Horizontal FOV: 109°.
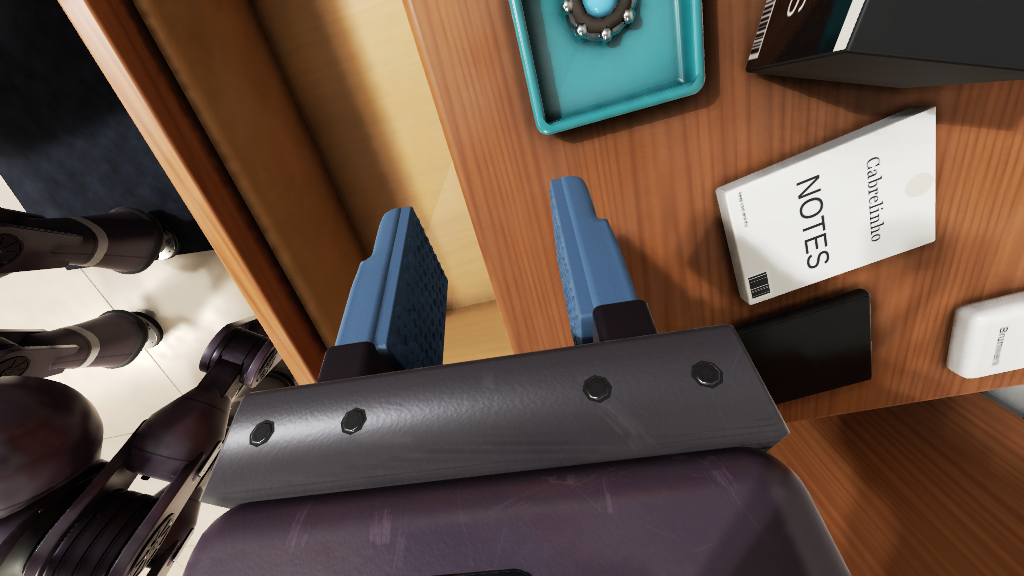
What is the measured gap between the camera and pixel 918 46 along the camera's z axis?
12.4 cm

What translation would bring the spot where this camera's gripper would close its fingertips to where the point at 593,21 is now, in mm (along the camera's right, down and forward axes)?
(44, -102, 38)

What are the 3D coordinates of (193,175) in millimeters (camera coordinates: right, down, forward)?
(-239, -84, 279)

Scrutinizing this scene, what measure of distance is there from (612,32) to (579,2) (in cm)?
1.9

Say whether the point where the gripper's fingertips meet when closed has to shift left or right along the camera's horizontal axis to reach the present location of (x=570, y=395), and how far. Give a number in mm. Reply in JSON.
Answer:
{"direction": "right", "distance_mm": 17}

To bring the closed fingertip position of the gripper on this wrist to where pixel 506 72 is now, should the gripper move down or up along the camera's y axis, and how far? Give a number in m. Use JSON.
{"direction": "up", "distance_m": 0.091}

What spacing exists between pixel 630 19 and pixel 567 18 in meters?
0.028

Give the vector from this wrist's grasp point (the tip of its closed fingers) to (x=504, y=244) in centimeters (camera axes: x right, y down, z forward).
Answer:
(0.2, -0.8, 9.6)

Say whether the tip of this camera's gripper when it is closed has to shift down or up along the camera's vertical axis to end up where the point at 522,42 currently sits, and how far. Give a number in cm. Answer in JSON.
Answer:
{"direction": "up", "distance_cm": 9.2}

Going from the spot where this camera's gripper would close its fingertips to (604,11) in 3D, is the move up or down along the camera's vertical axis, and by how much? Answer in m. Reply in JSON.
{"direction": "up", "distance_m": 0.105}

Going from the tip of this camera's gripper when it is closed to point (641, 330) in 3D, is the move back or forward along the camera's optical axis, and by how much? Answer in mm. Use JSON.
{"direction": "back", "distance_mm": 57}

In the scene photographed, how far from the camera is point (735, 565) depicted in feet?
0.146

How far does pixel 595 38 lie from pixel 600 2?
14 millimetres

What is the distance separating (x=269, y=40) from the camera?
0.381 metres

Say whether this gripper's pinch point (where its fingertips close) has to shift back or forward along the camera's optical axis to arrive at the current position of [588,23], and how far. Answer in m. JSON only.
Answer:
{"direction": "forward", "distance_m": 0.038}

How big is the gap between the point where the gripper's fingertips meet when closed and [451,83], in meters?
0.108

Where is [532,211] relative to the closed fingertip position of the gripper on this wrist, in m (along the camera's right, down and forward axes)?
(0.019, -0.027, 0.087)

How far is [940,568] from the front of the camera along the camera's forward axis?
0.897 ft

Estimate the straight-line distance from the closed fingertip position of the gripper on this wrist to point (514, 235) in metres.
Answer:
0.095

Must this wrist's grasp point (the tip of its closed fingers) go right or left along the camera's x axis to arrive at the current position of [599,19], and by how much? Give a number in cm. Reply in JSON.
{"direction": "right", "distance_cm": 4.6}
